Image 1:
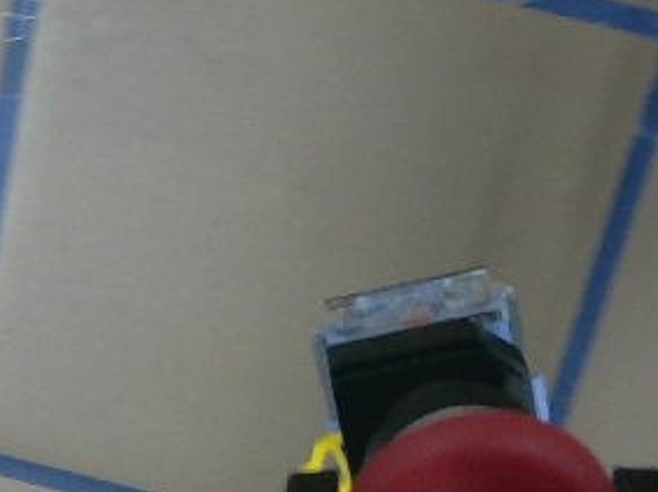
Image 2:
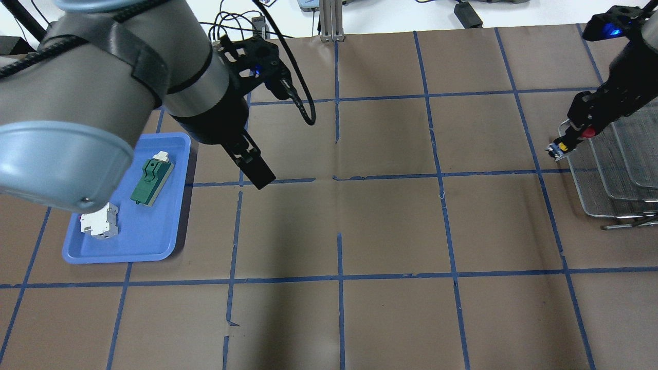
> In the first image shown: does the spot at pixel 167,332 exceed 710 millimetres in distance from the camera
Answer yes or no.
no
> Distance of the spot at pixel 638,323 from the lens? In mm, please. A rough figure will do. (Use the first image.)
approximately 414 millimetres
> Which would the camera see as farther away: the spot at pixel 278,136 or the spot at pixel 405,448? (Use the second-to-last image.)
the spot at pixel 278,136
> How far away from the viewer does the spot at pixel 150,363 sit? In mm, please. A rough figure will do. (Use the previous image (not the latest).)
approximately 449 millimetres
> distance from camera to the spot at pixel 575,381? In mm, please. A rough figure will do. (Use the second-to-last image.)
approximately 426 millimetres
